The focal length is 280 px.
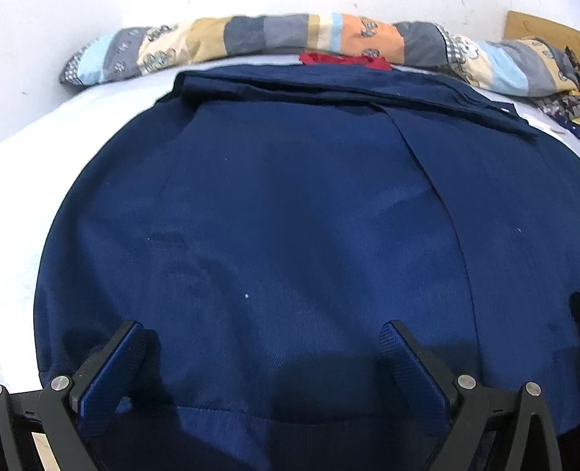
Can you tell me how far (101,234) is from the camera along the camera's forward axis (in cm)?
13.0

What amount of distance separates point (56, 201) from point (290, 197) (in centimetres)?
33.8

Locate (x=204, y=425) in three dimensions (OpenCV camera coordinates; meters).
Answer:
(-0.028, 0.066, 0.076)

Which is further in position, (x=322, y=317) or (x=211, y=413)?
(x=322, y=317)

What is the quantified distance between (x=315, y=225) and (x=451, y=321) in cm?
7.6

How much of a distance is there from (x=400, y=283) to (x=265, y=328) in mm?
59

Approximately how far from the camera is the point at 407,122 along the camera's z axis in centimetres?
20.1

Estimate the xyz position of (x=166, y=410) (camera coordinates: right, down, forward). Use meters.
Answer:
(-0.044, 0.064, 0.079)

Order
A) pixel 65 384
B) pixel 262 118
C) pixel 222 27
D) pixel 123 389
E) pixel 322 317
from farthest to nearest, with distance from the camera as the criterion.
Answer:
pixel 222 27
pixel 262 118
pixel 322 317
pixel 123 389
pixel 65 384

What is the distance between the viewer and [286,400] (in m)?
0.083

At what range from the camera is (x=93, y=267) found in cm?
11.7

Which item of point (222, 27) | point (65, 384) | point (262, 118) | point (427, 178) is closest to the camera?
point (65, 384)

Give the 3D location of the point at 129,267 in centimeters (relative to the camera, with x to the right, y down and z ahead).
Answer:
(-7.9, 1.6, 12.1)

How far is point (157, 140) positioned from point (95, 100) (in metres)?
0.662

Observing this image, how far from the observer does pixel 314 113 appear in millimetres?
221

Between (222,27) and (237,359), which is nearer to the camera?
(237,359)

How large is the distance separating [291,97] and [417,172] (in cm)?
15.9

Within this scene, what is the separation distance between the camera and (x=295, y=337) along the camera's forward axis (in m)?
0.097

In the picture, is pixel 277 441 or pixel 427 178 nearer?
pixel 277 441

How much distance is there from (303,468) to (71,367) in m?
0.100

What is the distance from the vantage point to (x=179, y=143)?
19.0cm

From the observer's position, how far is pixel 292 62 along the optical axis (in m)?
0.576

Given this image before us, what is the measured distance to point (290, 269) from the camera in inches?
4.56
